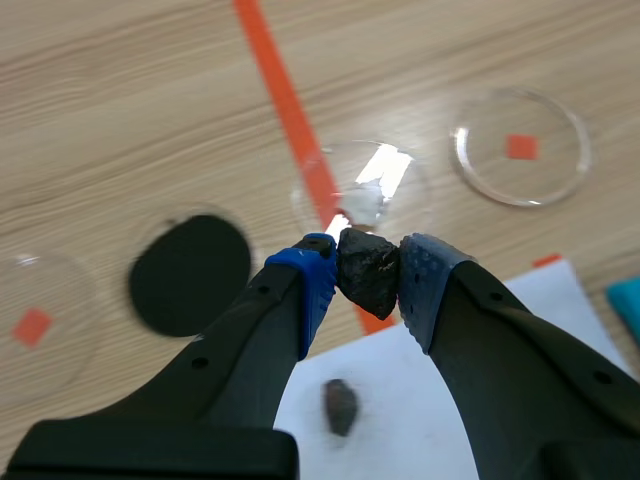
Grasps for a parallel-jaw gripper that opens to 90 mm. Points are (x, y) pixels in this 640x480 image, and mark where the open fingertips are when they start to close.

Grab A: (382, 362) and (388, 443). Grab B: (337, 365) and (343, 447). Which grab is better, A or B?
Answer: B

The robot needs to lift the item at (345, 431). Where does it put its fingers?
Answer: [[306, 408], [375, 401]]

